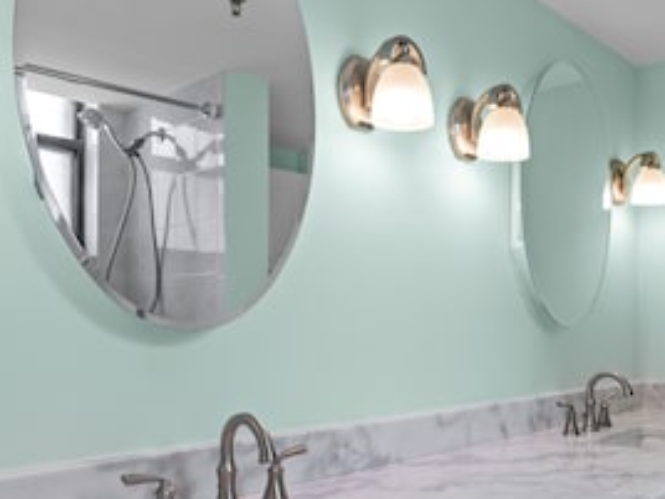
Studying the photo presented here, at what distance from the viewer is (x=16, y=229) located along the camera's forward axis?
3.95 feet

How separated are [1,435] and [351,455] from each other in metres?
0.70

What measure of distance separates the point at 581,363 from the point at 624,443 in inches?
14.2

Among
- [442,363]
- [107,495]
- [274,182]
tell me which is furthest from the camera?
[442,363]

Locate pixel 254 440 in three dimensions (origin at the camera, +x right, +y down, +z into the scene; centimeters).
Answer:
(-14, 37, 141)

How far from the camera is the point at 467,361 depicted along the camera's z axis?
6.32 ft

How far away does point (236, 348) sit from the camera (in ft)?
4.72

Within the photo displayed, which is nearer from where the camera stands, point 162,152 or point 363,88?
point 162,152

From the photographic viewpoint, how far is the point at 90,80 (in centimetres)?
130

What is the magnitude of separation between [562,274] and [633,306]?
1.99ft

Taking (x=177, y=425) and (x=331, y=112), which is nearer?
(x=177, y=425)

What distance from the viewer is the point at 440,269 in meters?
1.88

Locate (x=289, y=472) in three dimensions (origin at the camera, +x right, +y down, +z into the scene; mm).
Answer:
(-83, 461, 1469)

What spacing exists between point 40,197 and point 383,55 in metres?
0.83

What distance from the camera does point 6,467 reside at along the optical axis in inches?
45.4

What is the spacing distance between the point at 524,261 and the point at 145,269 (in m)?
1.21

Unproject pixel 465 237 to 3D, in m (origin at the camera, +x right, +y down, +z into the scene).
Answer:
(0.37, -0.03, 1.96)

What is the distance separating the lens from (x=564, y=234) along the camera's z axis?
2280 mm

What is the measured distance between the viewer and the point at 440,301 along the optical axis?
6.14 ft

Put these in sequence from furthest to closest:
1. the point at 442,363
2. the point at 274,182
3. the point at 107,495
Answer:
the point at 442,363, the point at 274,182, the point at 107,495

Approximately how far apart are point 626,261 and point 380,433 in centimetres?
146

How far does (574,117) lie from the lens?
7.84 ft

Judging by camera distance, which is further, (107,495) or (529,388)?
(529,388)
